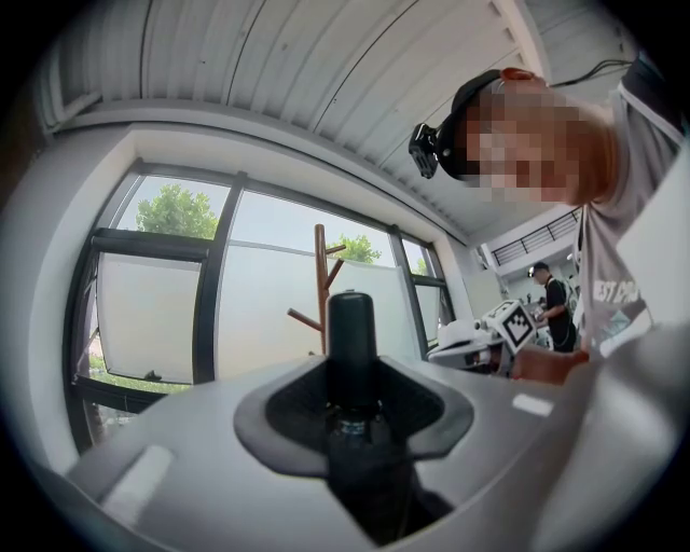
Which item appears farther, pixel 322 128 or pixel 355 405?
pixel 322 128

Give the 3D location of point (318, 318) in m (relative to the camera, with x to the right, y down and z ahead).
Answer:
(-0.200, 0.293, 1.080)

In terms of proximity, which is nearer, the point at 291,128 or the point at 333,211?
the point at 291,128

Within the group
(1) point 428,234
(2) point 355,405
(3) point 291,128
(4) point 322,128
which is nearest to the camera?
(2) point 355,405

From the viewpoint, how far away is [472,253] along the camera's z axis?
3240mm

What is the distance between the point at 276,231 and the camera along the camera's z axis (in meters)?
1.14

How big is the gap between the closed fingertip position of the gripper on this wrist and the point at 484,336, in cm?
28.3

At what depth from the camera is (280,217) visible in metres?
1.20

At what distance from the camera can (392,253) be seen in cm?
187.0

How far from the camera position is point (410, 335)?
5.018 feet

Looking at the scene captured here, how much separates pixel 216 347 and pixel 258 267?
1.734 ft

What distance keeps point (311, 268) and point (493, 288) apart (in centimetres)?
216.6

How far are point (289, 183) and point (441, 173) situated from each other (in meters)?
1.66

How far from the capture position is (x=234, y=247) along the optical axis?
0.92 meters

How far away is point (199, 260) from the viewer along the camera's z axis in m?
0.72

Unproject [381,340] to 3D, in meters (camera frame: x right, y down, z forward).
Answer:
(0.282, 0.547, 1.310)

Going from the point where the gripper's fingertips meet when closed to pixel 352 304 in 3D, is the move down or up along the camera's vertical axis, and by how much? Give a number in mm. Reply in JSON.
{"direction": "up", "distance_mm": 35}

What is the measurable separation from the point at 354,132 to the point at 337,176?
429 millimetres

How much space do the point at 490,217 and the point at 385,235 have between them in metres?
2.33

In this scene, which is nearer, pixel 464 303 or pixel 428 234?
pixel 464 303

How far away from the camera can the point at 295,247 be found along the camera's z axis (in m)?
1.19

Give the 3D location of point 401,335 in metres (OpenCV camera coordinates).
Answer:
(0.514, 0.577, 1.463)

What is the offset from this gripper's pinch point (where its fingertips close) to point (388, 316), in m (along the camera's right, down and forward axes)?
(0.368, 0.323, 1.342)

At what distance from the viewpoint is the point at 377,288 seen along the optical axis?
58.79 inches

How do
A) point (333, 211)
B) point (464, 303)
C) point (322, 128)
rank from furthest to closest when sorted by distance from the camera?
point (464, 303), point (333, 211), point (322, 128)

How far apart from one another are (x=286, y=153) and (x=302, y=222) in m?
0.55

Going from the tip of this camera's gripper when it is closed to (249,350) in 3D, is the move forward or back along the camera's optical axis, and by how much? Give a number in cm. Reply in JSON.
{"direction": "forward", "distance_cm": 67.0}
